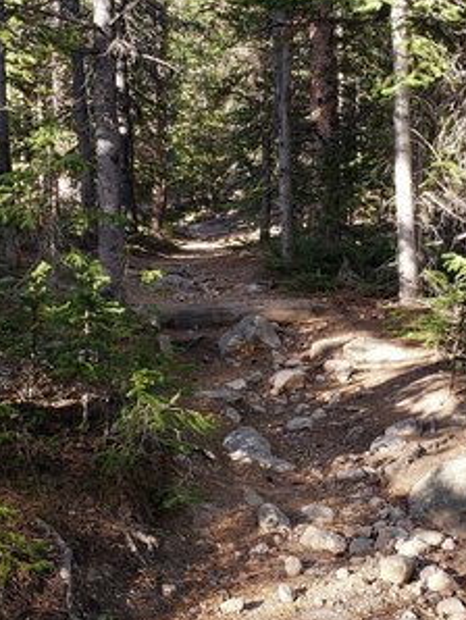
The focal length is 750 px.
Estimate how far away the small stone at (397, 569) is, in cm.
528.1
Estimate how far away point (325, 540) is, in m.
5.918
